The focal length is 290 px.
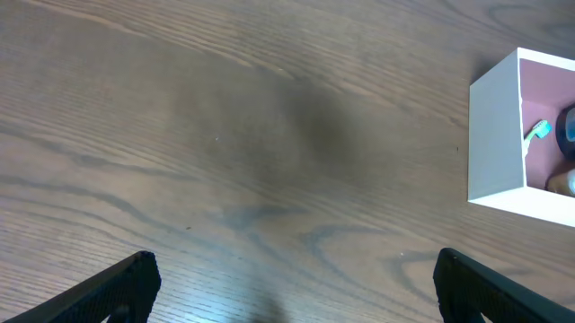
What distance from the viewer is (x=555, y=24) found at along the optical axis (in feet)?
1.69

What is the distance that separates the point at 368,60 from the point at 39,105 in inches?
17.95

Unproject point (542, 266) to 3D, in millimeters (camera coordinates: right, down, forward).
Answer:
(332, 139, 382)

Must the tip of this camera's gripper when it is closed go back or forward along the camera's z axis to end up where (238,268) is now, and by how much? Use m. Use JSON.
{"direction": "forward", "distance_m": 0.245}

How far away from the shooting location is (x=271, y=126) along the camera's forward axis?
39.8 centimetres

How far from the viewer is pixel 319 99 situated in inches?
16.48

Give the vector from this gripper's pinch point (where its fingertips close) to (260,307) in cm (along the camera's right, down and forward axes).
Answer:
(-3.3, 13.2, 23.6)

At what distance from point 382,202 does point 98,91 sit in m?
0.40

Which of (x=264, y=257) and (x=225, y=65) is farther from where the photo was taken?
(x=225, y=65)

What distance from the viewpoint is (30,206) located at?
333mm

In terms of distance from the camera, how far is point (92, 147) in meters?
0.36

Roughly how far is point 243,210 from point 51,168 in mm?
236

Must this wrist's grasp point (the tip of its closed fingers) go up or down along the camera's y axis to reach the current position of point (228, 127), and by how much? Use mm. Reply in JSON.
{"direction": "up", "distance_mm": 79}

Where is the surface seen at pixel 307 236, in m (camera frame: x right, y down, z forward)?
(0.021, 0.092, 0.360)

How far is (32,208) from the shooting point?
33.3 centimetres

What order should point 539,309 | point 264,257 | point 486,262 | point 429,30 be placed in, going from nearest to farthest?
point 539,309, point 264,257, point 486,262, point 429,30

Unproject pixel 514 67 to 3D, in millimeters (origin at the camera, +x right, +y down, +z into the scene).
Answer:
(281, -119, 363)

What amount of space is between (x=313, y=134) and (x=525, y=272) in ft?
1.09

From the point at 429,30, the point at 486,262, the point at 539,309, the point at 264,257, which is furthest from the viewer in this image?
the point at 429,30

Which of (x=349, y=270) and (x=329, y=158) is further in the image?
(x=329, y=158)

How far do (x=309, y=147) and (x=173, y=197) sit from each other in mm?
184

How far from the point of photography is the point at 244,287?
335 mm

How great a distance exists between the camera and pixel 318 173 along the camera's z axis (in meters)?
0.39

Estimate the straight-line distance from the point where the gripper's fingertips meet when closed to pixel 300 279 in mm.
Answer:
271

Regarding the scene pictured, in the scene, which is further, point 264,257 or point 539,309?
point 264,257

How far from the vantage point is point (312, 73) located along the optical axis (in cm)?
43.0

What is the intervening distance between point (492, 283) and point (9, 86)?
1.722ft
